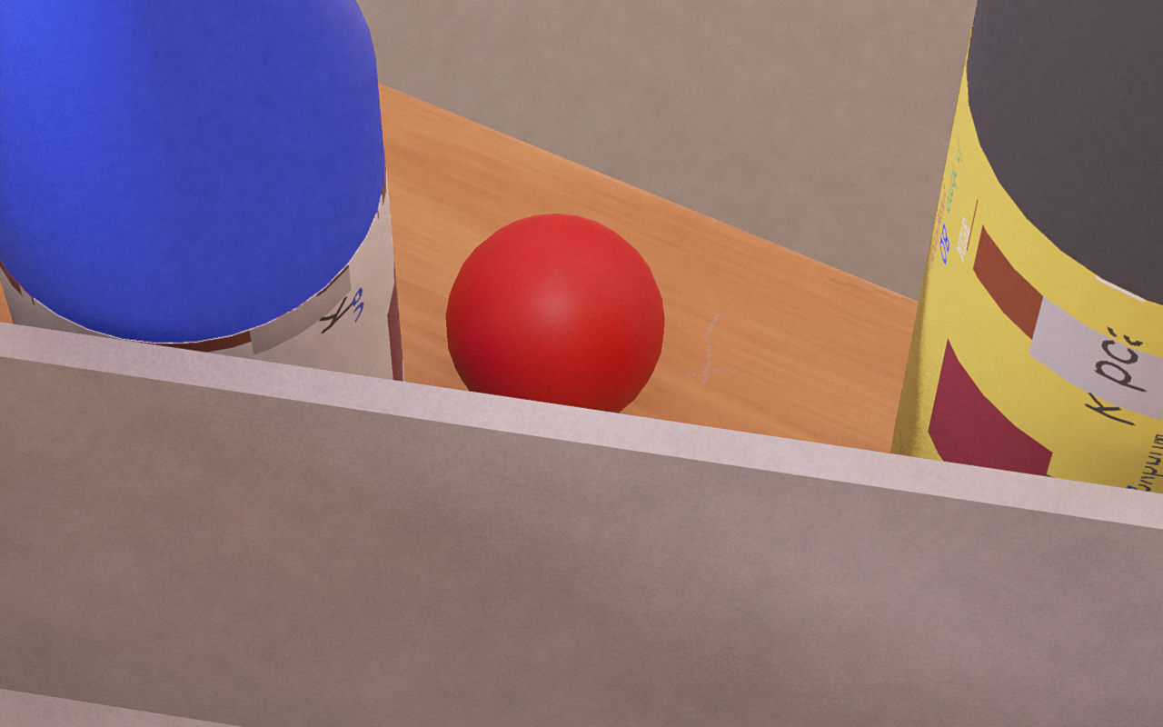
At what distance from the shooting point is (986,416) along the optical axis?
1.425 ft

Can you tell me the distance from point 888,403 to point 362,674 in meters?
0.122

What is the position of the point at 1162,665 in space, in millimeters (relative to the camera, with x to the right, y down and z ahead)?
(86, 45, 436)

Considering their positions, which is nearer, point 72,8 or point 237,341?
point 72,8

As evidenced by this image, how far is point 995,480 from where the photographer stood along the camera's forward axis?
406 mm

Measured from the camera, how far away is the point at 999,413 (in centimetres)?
43.0

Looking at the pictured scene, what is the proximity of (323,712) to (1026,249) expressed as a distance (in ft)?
0.543

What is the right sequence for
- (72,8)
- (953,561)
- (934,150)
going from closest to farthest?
(72,8) < (953,561) < (934,150)

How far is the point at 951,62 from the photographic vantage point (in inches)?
37.25

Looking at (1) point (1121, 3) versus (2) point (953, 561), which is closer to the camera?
(1) point (1121, 3)

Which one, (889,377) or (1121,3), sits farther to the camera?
(889,377)

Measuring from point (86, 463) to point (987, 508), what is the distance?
0.438 feet

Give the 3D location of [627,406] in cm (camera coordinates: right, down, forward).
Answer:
(0.9, 0.8, 55.1)

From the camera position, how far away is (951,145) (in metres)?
0.419

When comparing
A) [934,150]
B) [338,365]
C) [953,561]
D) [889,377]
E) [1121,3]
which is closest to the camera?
[1121,3]

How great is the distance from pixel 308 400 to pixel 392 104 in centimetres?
18.4

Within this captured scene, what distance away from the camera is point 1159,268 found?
1.243 ft

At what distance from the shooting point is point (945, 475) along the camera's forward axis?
1.332 feet

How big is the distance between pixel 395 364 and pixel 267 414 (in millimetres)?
61

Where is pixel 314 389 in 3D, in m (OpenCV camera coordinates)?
(-0.037, 0.004, 0.413)

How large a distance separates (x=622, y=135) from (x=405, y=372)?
52.2cm

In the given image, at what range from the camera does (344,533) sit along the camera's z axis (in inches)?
17.48

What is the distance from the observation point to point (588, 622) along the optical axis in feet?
1.496
